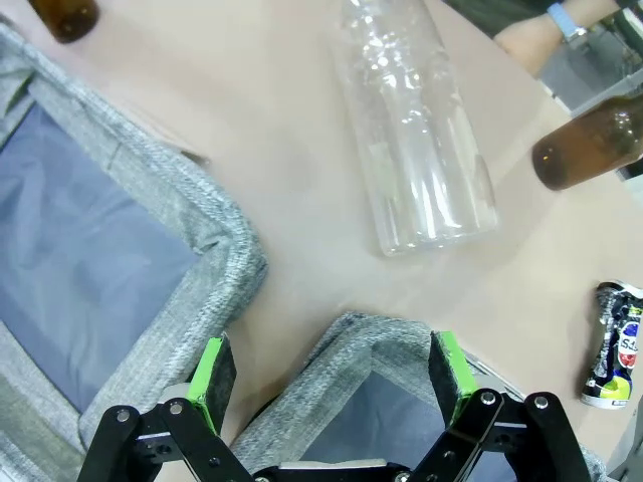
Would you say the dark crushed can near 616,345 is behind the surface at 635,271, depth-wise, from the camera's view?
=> no
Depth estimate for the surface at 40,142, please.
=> roughly 22.7 centimetres
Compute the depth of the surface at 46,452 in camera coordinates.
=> roughly 16.9 centimetres
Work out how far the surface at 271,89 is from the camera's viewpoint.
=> roughly 27.1 centimetres
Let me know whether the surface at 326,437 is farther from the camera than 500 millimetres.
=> no
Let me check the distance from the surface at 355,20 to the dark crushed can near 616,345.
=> roughly 39.6 centimetres
